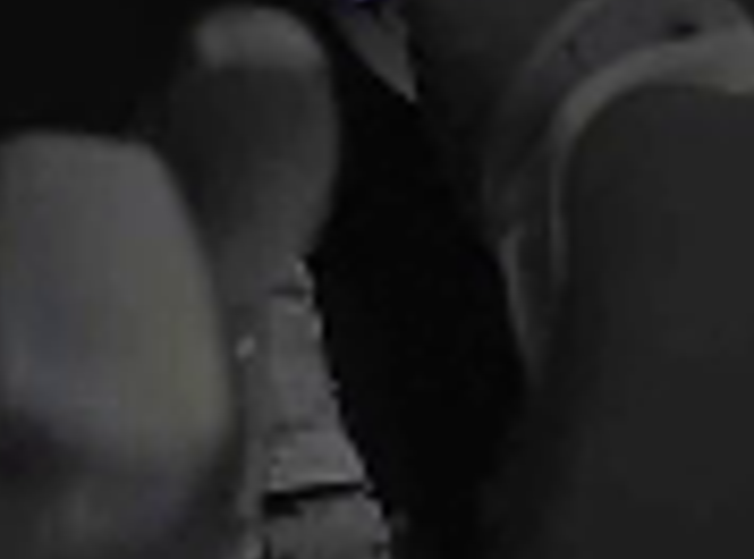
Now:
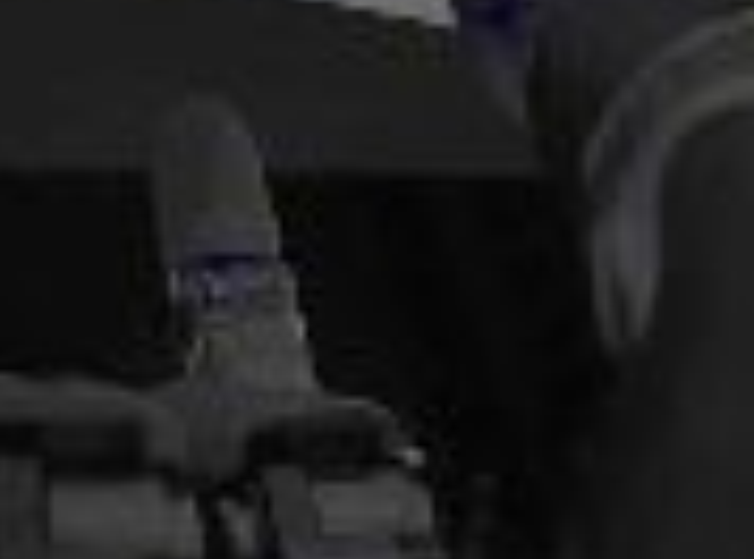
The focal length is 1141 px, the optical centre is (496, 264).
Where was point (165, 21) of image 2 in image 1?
out of view
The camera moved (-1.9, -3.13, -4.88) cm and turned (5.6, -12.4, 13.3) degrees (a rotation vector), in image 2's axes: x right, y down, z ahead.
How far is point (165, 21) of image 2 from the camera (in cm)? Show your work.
Match in image 1: out of view, so can't triangulate
Depth ≈ 22.0 cm
